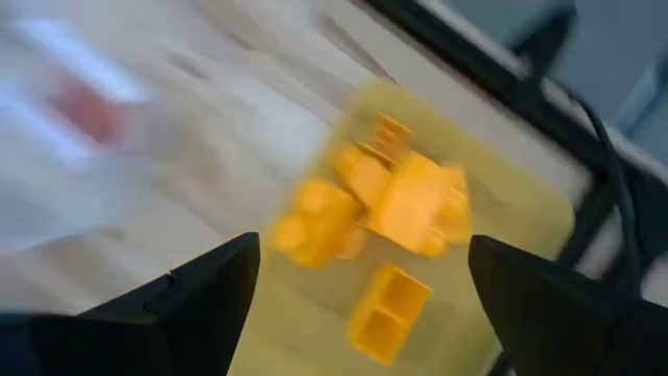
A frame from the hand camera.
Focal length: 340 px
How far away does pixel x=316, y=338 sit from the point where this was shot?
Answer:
around 0.294m
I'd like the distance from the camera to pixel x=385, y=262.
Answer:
around 0.300m
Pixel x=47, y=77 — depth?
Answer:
around 0.244m
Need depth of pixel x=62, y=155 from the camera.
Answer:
around 0.223m
